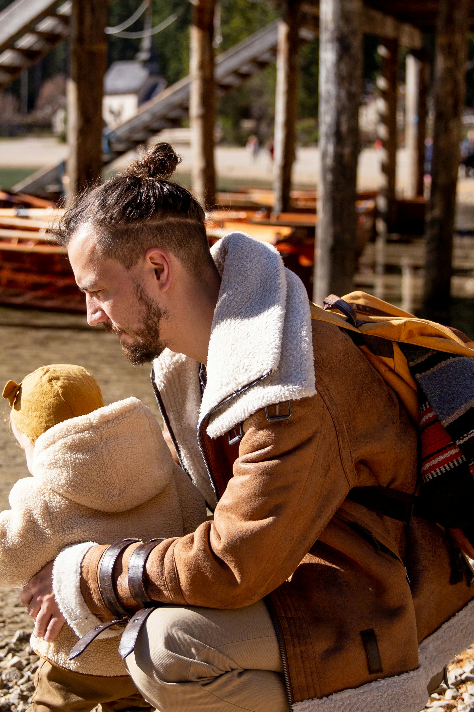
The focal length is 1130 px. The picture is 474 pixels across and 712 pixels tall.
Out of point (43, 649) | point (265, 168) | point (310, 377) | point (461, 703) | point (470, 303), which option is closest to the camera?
point (310, 377)

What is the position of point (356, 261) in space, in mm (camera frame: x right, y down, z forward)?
(1069, -848, 10211)

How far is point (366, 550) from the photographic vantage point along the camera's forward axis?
261 centimetres

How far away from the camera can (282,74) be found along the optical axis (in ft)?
63.5

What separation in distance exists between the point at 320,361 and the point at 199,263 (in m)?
0.37

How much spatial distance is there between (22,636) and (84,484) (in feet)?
6.48

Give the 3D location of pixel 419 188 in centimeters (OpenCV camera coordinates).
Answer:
(451, -415, 2812)

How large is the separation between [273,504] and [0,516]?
0.72m

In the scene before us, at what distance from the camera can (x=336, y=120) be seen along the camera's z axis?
9132 mm

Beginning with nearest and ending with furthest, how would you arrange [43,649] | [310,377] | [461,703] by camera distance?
[310,377], [43,649], [461,703]

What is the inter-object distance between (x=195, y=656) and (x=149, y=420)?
56 centimetres

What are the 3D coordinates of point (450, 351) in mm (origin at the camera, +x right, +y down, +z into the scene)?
(510, -14, 2753)

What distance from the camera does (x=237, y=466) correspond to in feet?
7.81

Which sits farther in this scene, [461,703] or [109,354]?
[109,354]

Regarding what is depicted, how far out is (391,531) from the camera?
2726mm

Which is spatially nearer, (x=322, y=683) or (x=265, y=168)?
(x=322, y=683)

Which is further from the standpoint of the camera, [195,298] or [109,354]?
[109,354]

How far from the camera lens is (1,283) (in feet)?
41.6

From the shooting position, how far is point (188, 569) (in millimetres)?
2439

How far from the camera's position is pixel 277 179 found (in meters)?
19.3

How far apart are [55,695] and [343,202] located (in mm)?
6905

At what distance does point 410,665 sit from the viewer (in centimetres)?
269

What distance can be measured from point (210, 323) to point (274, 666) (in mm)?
779
